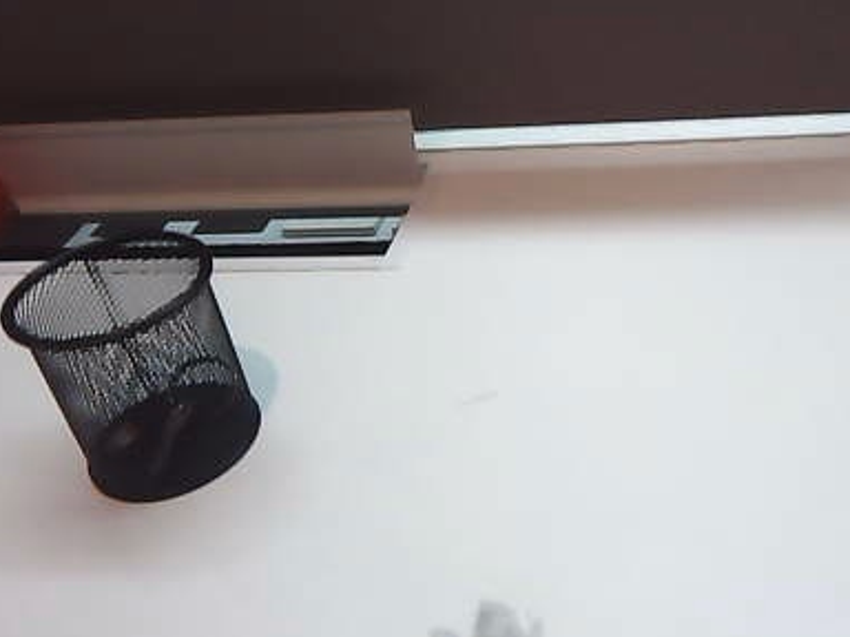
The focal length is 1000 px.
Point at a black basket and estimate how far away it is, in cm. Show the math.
Position in the image: (144, 434)
Edge pixels: (82, 247), (215, 477)
Size in the image = √((215 − 82)² + (477 − 247)²) = 266 px
Actual size ≈ 12.7 cm
Depth = focal length × actual size ÷ size in the image = 1000 × 12.7 ÷ 266 = 47.7 cm
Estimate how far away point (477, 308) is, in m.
0.578
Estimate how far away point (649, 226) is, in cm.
63.0
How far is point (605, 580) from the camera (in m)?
0.411
